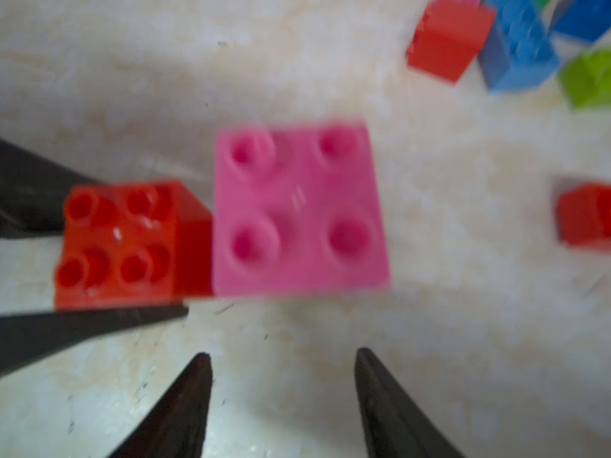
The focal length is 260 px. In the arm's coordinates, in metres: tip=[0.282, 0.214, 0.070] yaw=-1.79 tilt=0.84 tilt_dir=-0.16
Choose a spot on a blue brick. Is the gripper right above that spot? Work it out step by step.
Blue brick: at (584, 20)
Where the gripper would land: (291, 352)
Offset right in the picture ~ 0.218 m
Offset up in the picture ~ 0.209 m
Picture right, in the arm's axes = (cos(yaw), sin(yaw)) = (cos(-1.79), sin(-1.79)) = (-0.217, -0.976)
Picture up, in the arm's axes = (-sin(yaw), cos(yaw)) = (0.976, -0.217)
Move = offset right * picture right + offset up * picture up = 0.218 * (-0.217, -0.976) + 0.209 * (0.976, -0.217) = (0.157, -0.258) m
Target = tip + move = (0.282, 0.214) + (0.157, -0.258) = (0.439, -0.044) m
Length of the move = sqrt(0.157**2 + (-0.258)**2) = 0.302 m
Lined up (within 0.02 m)? 0.302 >= 0.02, so no
